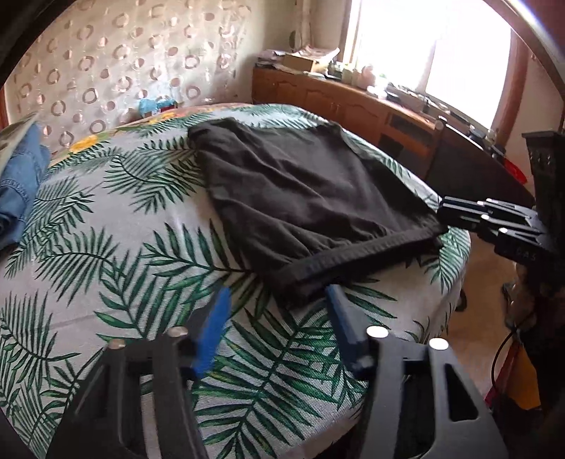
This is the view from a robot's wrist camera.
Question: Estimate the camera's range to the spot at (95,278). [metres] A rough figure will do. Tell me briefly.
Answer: The spot at (95,278) is at a depth of 0.12 m.

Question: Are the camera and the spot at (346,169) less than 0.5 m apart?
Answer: Yes

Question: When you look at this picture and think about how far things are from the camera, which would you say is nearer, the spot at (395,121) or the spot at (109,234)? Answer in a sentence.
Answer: Of the two, the spot at (395,121) and the spot at (109,234), the one nearest the camera is the spot at (109,234).

